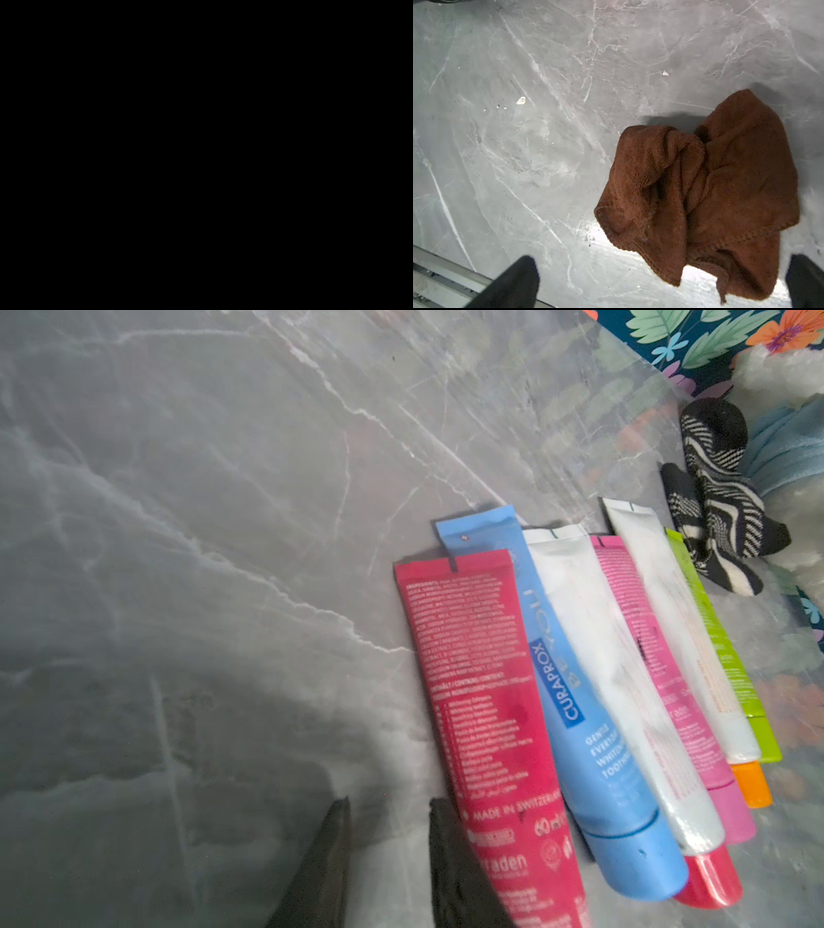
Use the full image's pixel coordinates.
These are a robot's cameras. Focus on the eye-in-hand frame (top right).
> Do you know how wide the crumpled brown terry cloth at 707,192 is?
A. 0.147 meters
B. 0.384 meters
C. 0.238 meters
A
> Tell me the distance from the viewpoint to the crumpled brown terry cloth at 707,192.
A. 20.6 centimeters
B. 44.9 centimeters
A
